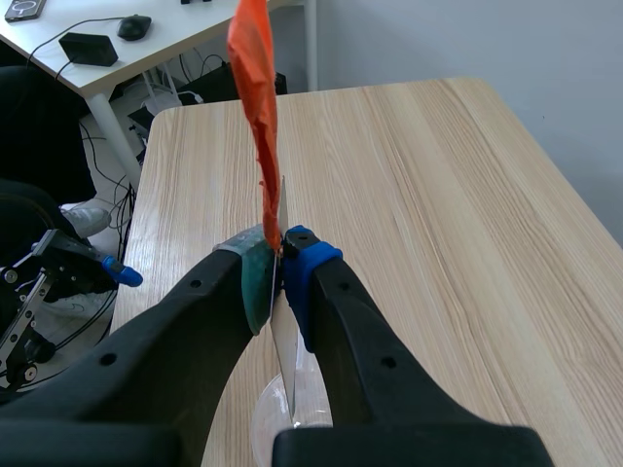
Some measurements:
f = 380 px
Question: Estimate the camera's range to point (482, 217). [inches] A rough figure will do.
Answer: 20 in.

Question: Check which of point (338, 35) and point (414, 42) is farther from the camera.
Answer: Point (338, 35).

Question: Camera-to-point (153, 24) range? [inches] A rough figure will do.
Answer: 35 in.

